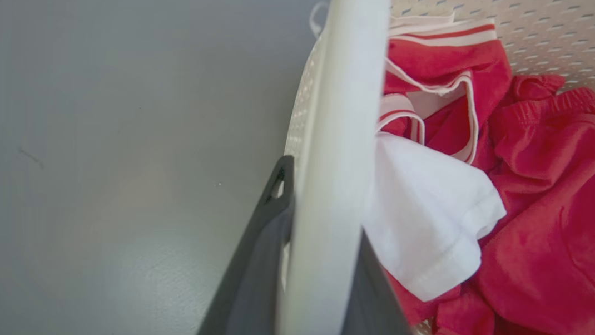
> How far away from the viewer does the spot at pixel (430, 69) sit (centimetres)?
around 15.7 centimetres
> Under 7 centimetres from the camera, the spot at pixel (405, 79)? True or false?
false
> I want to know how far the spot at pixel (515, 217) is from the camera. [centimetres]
around 15.5 centimetres
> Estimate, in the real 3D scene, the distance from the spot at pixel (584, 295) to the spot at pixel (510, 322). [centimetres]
around 3.8 centimetres
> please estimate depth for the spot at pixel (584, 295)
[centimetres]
around 13.4 centimetres
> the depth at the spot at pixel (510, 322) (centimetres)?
around 14.9 centimetres
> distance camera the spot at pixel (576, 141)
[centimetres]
around 14.4 centimetres
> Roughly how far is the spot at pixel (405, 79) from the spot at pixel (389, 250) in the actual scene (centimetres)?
around 9.7 centimetres
